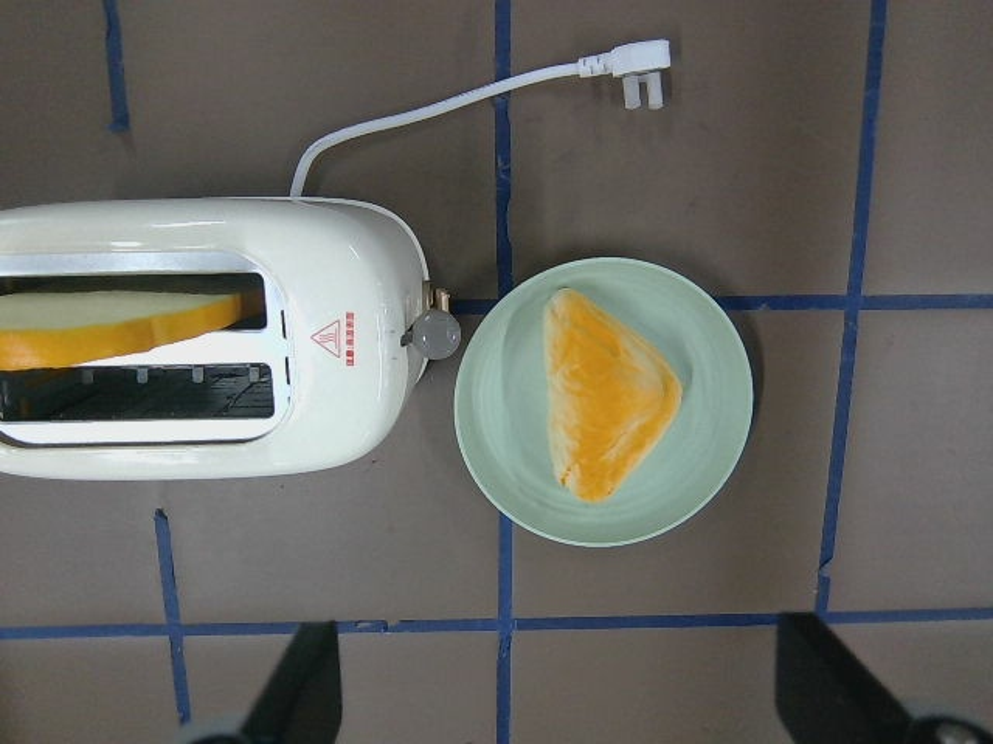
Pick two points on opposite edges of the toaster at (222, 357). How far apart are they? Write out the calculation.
True size ≈ 12.9 cm
Endpoints: (221, 198), (224, 476)
Apparent size = √((224 - 221)² + (476 - 198)²) = 278 px
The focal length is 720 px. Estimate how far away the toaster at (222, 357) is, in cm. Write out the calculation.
Depth = focal length × true size / apparent size = 720 × 12.9 / 278 = 33.4 cm
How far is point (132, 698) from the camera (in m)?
0.54
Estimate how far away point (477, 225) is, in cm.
47.4
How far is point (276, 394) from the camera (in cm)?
33.6
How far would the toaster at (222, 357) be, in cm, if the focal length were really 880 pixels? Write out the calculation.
Depth = focal length × true size / apparent size = 880 × 12.9 / 278 = 40.8 cm
